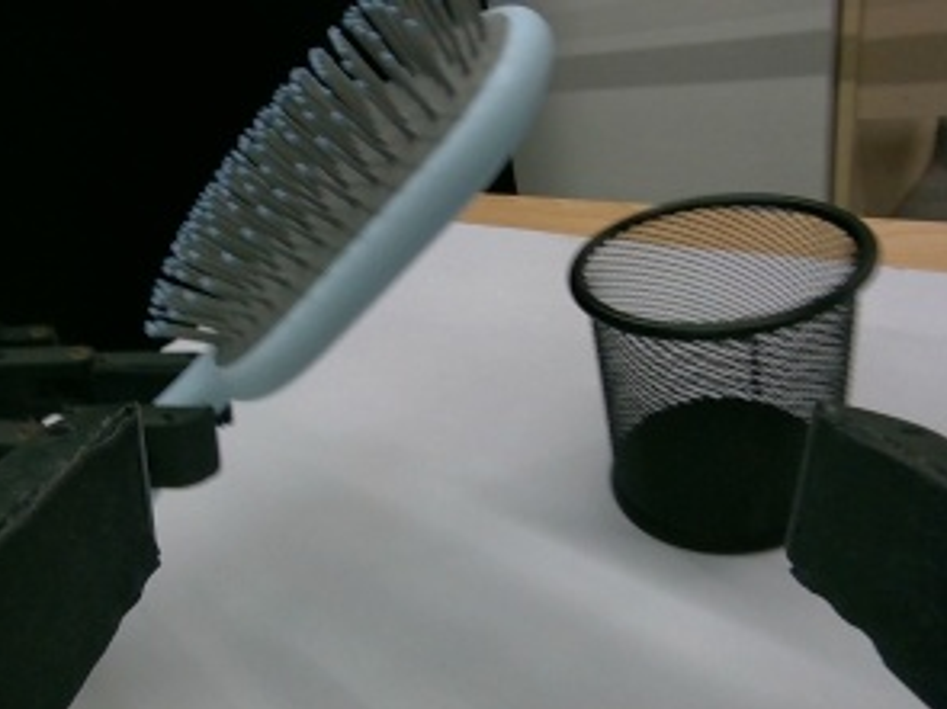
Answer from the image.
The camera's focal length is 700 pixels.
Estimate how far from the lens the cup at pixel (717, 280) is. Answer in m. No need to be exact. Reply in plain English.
The depth of the cup at pixel (717, 280) is 0.25 metres.

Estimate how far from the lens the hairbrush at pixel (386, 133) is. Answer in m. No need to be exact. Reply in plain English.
The depth of the hairbrush at pixel (386, 133) is 0.15 metres.

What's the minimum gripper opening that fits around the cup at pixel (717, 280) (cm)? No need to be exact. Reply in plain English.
A gripper closing on the cup at pixel (717, 280) needs an opening of about 8 centimetres.

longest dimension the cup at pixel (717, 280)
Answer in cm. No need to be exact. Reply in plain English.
The longest visible dimension of the cup at pixel (717, 280) is 13 centimetres.

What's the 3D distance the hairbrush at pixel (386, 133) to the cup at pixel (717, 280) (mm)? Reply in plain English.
The segment joining the hairbrush at pixel (386, 133) and the cup at pixel (717, 280) has a length of 155 millimetres.

